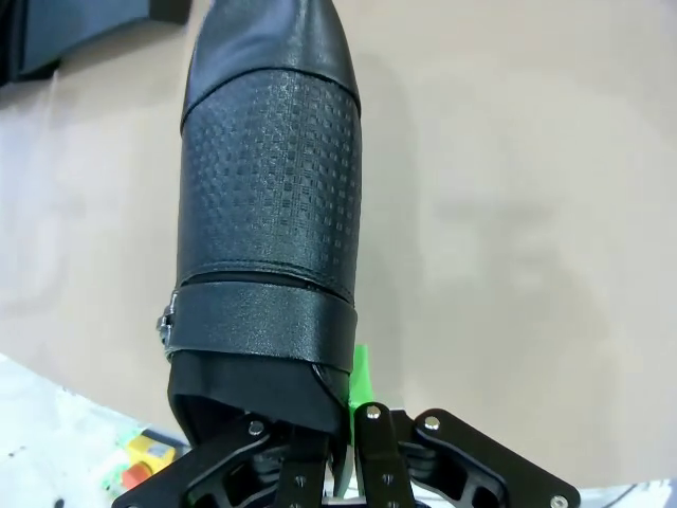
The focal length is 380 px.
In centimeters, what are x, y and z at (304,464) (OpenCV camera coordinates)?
(-0.8, 4.9, 8.4)

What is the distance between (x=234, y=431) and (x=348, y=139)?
90 millimetres

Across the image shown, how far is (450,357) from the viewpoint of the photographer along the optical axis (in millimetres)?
279

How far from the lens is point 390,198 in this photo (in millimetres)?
281

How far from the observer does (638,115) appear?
0.743 ft

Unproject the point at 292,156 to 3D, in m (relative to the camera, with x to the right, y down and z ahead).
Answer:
(-0.013, -0.029, 0.103)

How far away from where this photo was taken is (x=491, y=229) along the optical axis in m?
0.265

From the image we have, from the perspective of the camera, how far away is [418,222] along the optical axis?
27.7 centimetres

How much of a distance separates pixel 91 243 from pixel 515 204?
1.336 ft

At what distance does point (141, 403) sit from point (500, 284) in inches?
14.47

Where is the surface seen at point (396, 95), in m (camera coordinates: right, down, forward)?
(0.044, -0.127, 0.273)

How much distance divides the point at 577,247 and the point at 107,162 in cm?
44.0

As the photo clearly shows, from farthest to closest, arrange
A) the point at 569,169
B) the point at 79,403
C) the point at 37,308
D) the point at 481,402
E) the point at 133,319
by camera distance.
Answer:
the point at 79,403, the point at 37,308, the point at 133,319, the point at 481,402, the point at 569,169

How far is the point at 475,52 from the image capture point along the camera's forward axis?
0.839ft

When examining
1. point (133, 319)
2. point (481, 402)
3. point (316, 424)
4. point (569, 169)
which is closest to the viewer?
point (316, 424)

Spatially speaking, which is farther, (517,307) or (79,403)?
(79,403)

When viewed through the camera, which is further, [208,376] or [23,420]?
[23,420]

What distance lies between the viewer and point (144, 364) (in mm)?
348

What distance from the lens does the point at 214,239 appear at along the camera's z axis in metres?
0.101

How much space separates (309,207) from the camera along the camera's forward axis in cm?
10.4

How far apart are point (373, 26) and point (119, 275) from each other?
1.094 ft

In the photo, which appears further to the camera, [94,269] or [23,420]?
[23,420]
